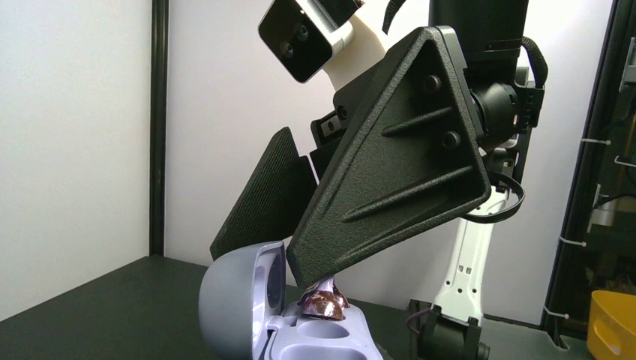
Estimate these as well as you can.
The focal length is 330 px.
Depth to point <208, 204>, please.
It's 90 centimetres away.
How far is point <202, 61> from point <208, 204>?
I'd say 38 centimetres.
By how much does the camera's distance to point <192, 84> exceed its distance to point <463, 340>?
Roughly 45 centimetres.
